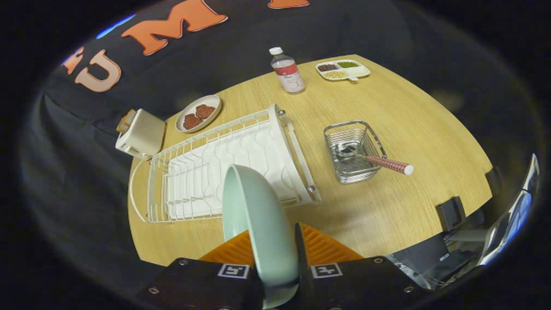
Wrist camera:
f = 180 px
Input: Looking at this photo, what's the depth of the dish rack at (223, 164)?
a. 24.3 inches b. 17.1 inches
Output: b.
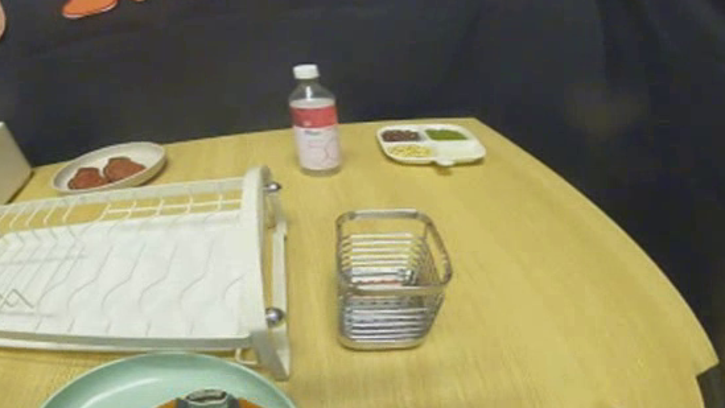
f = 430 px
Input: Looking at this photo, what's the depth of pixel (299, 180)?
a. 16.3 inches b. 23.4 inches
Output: b.
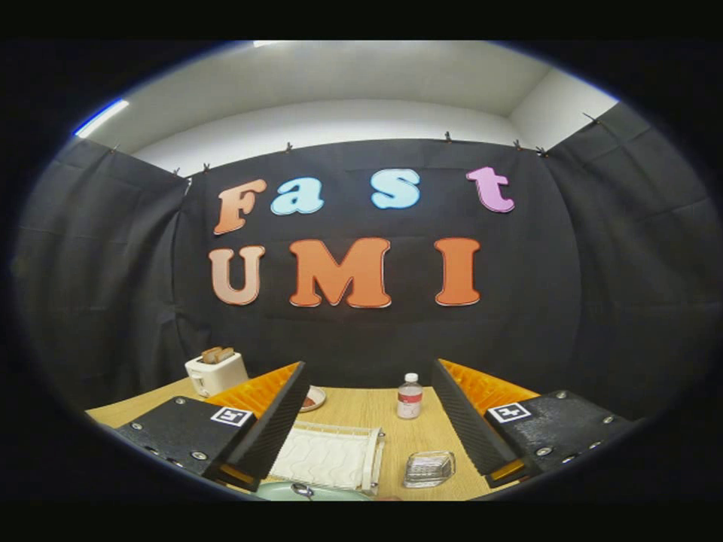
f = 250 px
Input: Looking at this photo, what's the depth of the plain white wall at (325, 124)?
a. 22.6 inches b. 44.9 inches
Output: b.
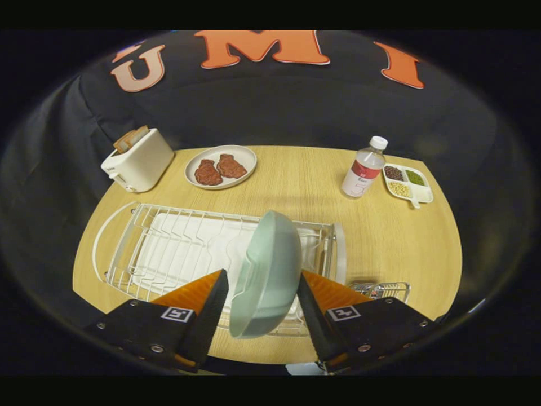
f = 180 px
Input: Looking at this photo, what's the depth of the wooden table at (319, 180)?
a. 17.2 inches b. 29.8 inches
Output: a.
